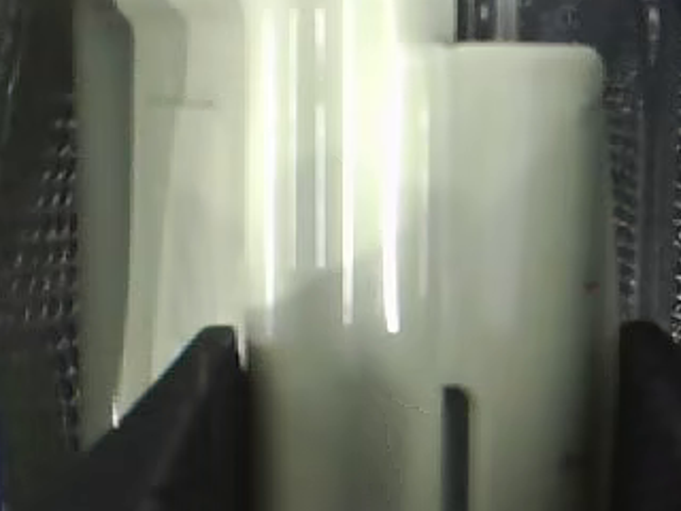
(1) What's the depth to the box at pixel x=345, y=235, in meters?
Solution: approximately 0.09 m
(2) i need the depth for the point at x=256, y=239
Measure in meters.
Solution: approximately 0.10 m
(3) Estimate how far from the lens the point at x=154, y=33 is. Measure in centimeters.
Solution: approximately 13 cm
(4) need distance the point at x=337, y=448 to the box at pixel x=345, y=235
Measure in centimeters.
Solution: approximately 2 cm
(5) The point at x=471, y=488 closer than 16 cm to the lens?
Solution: yes
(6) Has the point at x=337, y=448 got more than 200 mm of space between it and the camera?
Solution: no
